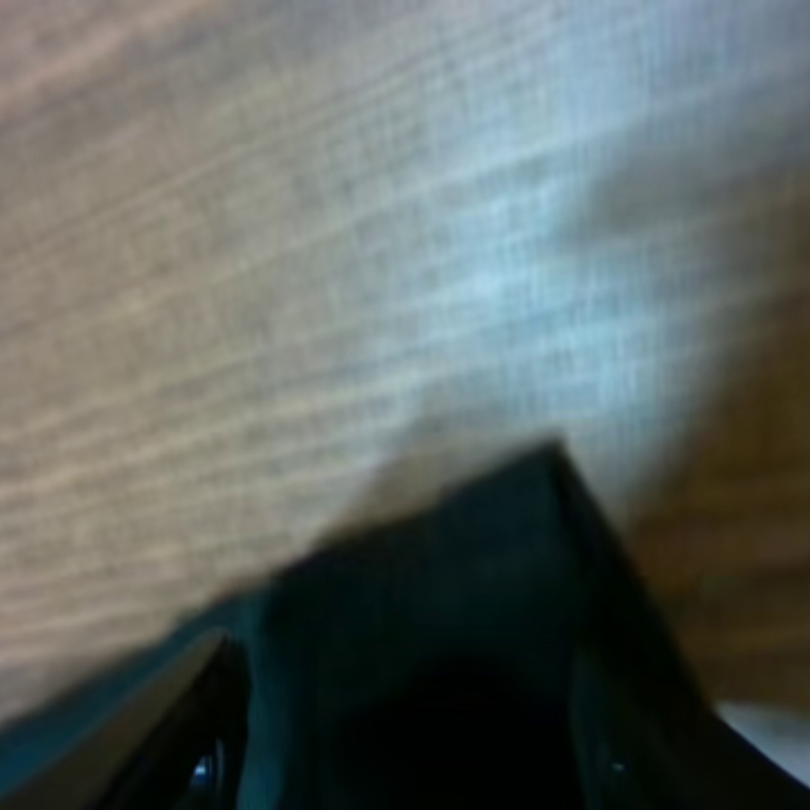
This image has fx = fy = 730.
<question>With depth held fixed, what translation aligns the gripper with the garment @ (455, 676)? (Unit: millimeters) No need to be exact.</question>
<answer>Right: 7 mm and down: 12 mm</answer>
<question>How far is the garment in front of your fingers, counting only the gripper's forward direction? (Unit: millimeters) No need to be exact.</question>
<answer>11 mm</answer>
